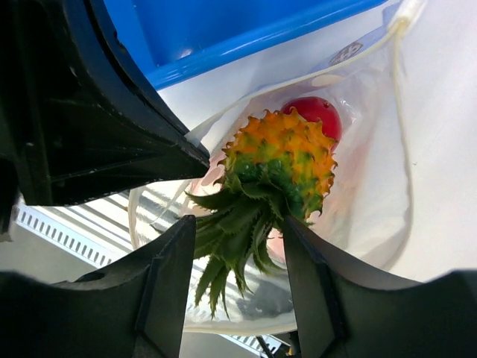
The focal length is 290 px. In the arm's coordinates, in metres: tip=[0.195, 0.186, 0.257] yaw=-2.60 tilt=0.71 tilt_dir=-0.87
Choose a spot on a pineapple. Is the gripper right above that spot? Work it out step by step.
Pineapple: at (279, 159)
Going straight down, the gripper lands at: (250, 194)
Offset right in the image ≈ 0.020 m
Offset up in the image ≈ 0.023 m
Image right, in the arm's axes = (cos(yaw), sin(yaw)) = (cos(-2.60), sin(-2.60)) = (-0.857, -0.516)
Image up, in the arm's axes = (-sin(yaw), cos(yaw)) = (0.516, -0.857)
Move = offset right × image right + offset up × image up = 0.020 × (-0.857, -0.516) + 0.023 × (0.516, -0.857) = (-0.005, -0.030) m
New position = tip + move = (0.195, 0.186) + (-0.005, -0.030) = (0.190, 0.156) m
Length of the move = √((-0.005)² + (-0.030)²) = 0.030 m
Lined up (within 0.02 m)? 0.030 ≥ 0.02, so no
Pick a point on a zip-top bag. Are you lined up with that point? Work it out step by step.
Zip-top bag: at (373, 194)
Going straight down, the gripper lands at: (250, 194)
Offset right in the image ≈ 0.141 m
Offset up in the image ≈ -0.038 m
Image right, in the arm's axes = (cos(yaw), sin(yaw)) = (cos(-2.60), sin(-2.60)) = (-0.857, -0.516)
Image up, in the arm's axes = (-sin(yaw), cos(yaw)) = (0.516, -0.857)
Move = offset right × image right + offset up × image up = 0.141 × (-0.857, -0.516) + (-0.038) × (0.516, -0.857) = (-0.140, -0.040) m
New position = tip + move = (0.195, 0.186) + (-0.140, -0.040) = (0.055, 0.146) m
Length of the move = √((-0.140)² + (-0.040)²) = 0.146 m
Lined up (within 0.02 m)? 0.146 ≥ 0.02, so no
